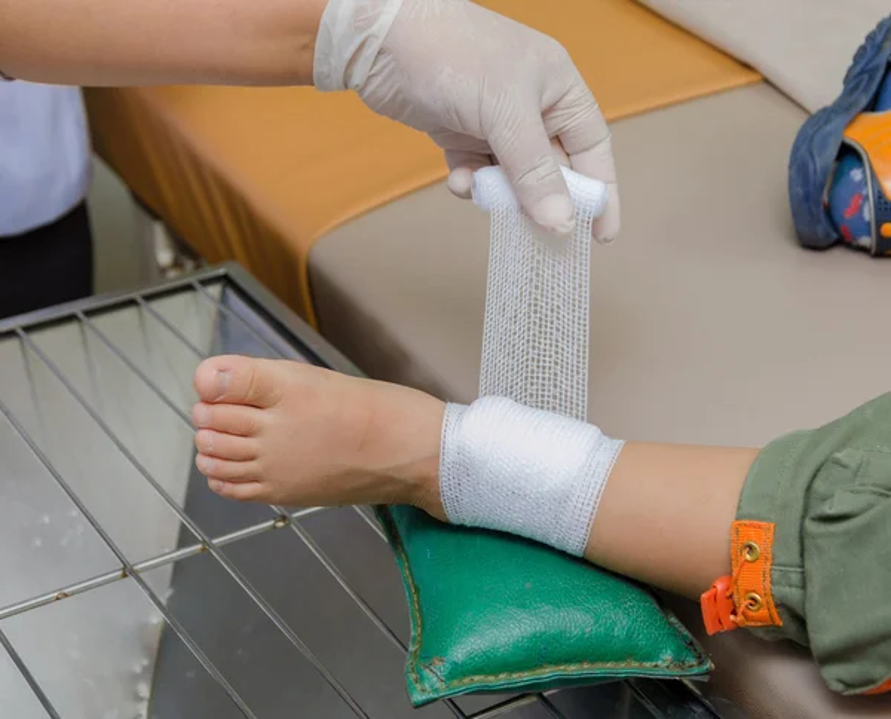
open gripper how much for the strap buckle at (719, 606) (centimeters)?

1.7 centimeters.

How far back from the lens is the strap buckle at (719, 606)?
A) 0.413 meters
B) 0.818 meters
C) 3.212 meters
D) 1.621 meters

B) 0.818 meters

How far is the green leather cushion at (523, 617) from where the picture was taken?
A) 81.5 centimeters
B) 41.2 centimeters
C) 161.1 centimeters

A) 81.5 centimeters

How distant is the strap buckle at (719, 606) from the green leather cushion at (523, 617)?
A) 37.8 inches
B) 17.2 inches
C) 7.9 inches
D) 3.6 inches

D) 3.6 inches

